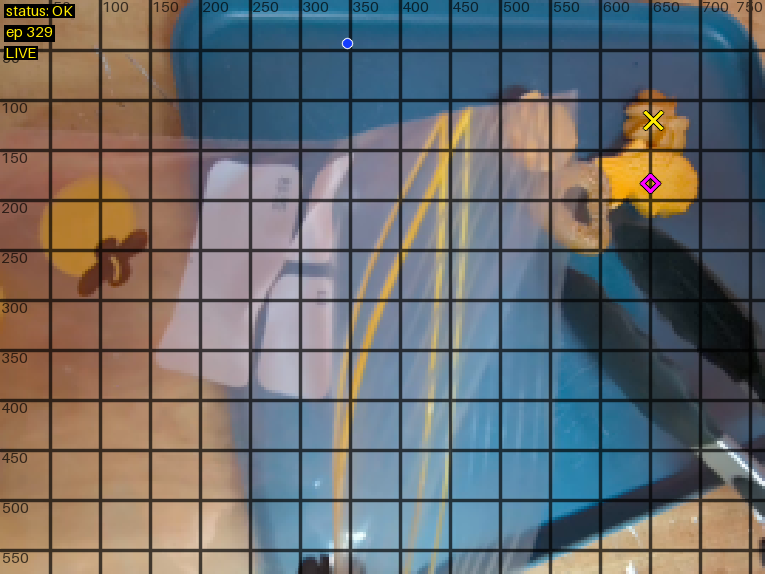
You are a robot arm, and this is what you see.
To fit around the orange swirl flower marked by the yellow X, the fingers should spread 4 cm.
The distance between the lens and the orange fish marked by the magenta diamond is 25 cm.
